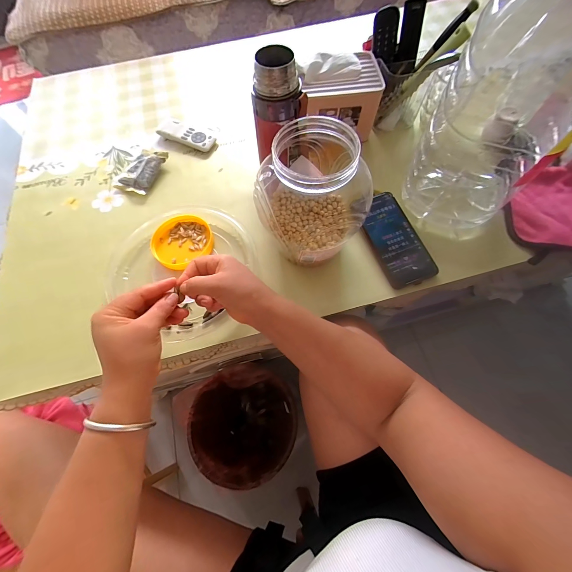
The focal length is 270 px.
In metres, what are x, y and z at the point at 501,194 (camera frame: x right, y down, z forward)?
(0.346, -0.146, 0.429)

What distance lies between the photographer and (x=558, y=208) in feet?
1.50

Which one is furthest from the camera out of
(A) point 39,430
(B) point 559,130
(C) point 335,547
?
(A) point 39,430

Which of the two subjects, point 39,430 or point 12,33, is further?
point 12,33

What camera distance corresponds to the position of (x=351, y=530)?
0.29 meters

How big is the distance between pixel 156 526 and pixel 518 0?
2.505ft

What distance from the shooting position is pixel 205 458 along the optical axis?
540mm

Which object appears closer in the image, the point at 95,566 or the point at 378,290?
the point at 95,566

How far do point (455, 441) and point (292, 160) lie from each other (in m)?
0.39

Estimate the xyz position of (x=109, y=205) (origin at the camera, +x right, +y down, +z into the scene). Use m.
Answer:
(-0.330, -0.150, 0.501)

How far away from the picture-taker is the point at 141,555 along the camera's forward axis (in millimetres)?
373

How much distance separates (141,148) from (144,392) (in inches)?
20.14

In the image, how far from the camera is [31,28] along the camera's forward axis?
0.90 m

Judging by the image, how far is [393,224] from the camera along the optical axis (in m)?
0.44

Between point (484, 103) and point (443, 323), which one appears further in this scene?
point (443, 323)

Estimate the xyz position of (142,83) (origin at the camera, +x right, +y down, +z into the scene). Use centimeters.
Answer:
(-34.4, -48.7, 64.3)

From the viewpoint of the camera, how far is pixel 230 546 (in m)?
0.43

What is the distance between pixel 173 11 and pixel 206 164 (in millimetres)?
839

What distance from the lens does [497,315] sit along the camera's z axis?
0.83 m

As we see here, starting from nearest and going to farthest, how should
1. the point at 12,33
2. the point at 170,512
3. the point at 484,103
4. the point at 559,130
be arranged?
1. the point at 559,130
2. the point at 170,512
3. the point at 484,103
4. the point at 12,33

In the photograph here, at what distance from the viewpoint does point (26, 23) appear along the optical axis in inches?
35.73

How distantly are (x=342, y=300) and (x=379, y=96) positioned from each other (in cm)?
36.3

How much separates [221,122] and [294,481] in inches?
36.64
